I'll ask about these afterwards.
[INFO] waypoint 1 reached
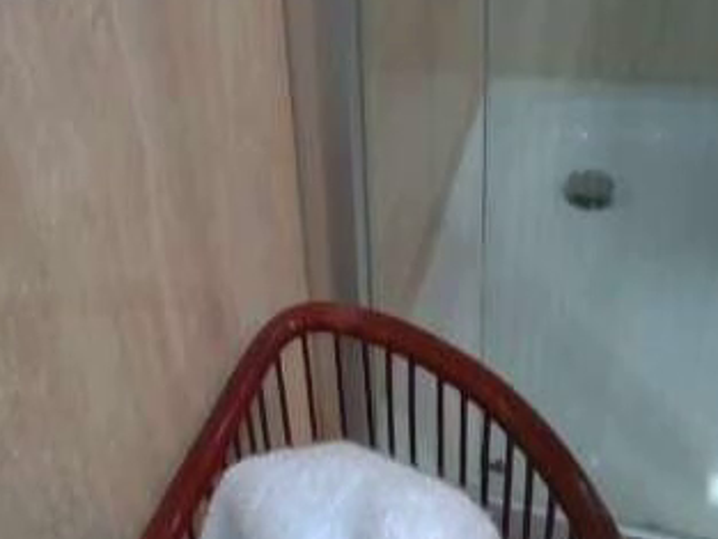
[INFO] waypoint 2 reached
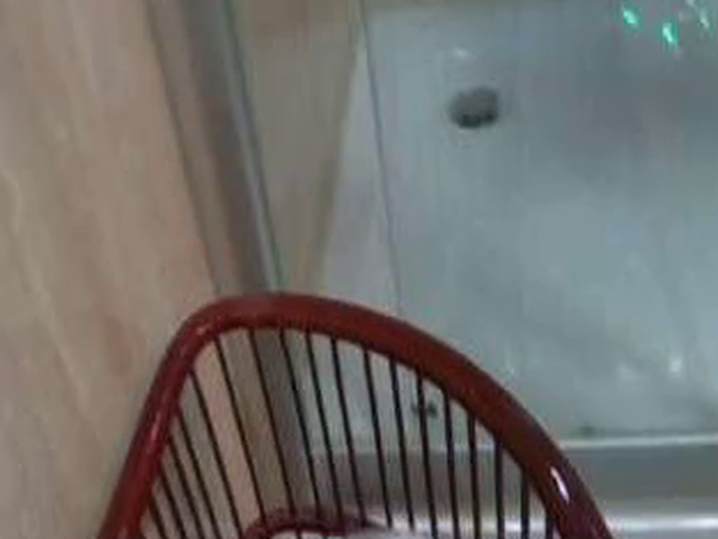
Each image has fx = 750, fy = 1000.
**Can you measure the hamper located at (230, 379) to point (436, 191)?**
approx. 0.18m

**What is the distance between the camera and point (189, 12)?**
approx. 0.44m

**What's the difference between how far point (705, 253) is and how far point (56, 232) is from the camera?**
approx. 0.19m

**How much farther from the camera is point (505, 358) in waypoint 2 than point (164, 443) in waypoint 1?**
0.20m

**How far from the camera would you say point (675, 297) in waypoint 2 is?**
approx. 0.54m

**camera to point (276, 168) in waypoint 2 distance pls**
approx. 0.51m

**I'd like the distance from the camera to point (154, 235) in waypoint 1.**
approx. 0.36m

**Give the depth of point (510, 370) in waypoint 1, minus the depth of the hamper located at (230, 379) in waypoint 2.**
0.16m

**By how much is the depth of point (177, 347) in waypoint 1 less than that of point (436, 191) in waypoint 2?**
0.14m

